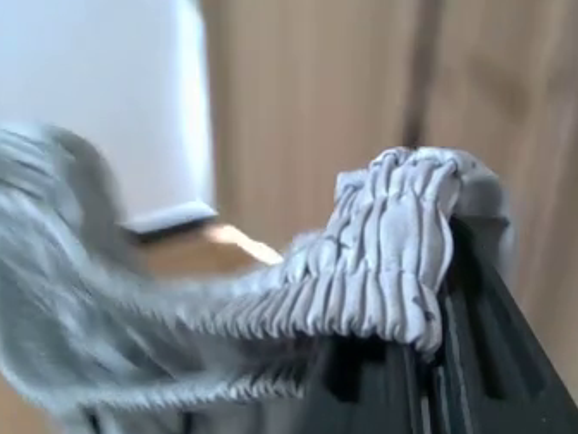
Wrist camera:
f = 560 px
[request] Please report the distance between the lens and the spot at pixel (530, 102).
[reply] 90.6 cm.
[request] how far between the spot at pixel (116, 136) and the spot at pixel (387, 128)
[reply] 123.2 cm.
[request] What distance is the spot at pixel (116, 136) from the camera at?
[reply] 209.3 cm.
[request] I'd like to know which is nearer the camera: the spot at pixel (152, 216) or the spot at pixel (387, 128).
[reply] The spot at pixel (387, 128).
